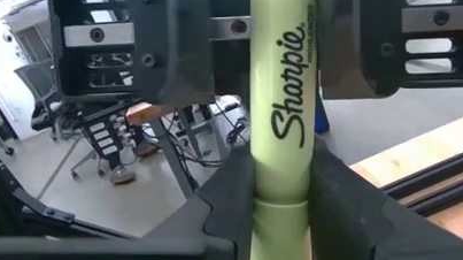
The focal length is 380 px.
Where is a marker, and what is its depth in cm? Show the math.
Location: (277, 112)
Endpoints: (250, 102), (314, 102)
Size in the image = 314 - 250 = 64 px
True size ≈ 1.6 cm
Depth = focal length × true size / size in the image = 380 × 1.6 / 64 = 9.5 cm
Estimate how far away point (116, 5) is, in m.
0.167
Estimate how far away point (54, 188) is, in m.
3.585
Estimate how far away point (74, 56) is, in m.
0.165
